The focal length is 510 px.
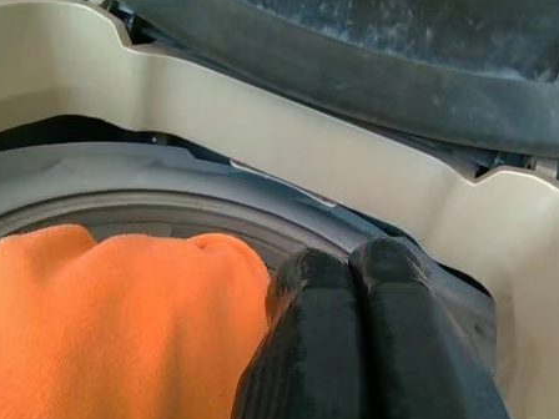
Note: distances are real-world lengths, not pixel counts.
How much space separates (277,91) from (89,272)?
0.315 metres

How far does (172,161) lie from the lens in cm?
46.1

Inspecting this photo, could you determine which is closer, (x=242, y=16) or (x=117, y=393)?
(x=117, y=393)

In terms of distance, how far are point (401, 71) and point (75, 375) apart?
1.045 feet

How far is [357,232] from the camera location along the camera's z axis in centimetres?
42.3

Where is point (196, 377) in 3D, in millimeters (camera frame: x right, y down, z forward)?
(-15, 31, 93)

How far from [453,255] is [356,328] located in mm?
331

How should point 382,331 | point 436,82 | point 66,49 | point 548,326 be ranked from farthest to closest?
point 66,49
point 436,82
point 548,326
point 382,331

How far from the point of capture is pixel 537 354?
0.860 feet

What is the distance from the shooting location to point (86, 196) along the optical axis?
440 millimetres

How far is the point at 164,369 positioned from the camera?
0.090 metres

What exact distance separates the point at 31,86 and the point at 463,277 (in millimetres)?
364

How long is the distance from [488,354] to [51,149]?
0.381 meters

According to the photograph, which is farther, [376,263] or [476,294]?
[476,294]

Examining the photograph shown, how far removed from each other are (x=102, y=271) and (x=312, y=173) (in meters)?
0.319

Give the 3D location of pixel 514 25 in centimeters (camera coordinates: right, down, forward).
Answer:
(15.5, -12.1, 32.9)

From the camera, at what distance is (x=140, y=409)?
0.277 feet

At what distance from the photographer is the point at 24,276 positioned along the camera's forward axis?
9.8cm

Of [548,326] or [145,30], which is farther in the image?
[145,30]

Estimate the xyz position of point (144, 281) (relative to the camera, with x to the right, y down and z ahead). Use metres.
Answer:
(-0.027, 0.015, 0.104)

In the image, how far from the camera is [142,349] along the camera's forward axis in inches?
3.61

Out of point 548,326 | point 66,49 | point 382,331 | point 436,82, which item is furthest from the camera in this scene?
point 66,49

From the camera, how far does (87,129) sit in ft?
1.520
